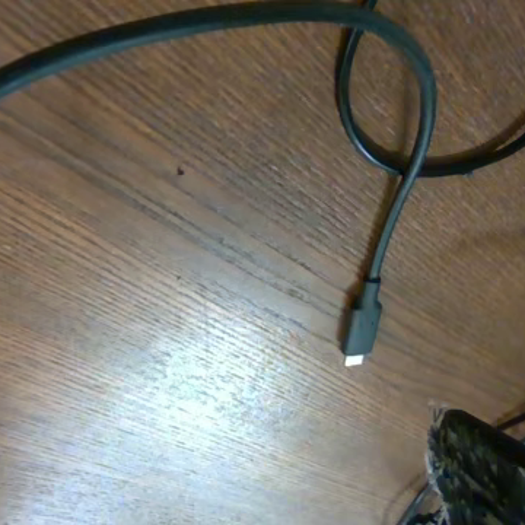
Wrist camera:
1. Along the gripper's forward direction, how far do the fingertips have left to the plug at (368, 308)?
approximately 82 mm
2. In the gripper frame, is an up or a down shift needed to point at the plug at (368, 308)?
down
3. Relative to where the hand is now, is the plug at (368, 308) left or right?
right
